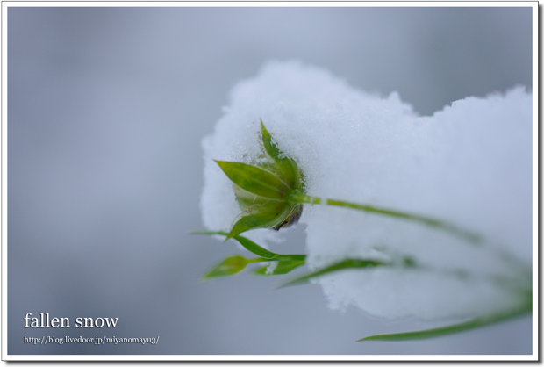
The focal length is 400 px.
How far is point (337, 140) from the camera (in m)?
0.07
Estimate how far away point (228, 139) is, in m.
0.08
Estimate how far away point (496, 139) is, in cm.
5.4
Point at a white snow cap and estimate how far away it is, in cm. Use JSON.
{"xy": [393, 177], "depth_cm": 5.7}
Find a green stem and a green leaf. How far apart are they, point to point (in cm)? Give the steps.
Green stem: at (390, 212), depth ≈ 5.2 cm
Green leaf: at (450, 327), depth ≈ 5.0 cm
Offset in the image plane ≈ 1.6 cm
Depth offset = 5.2 - 5.0 = 0.2 cm
Total distance = sqrt(offset in the image plane^2 + depth offset^2) = sqrt(1.6^2 + 0.2^2) = 1.6 cm
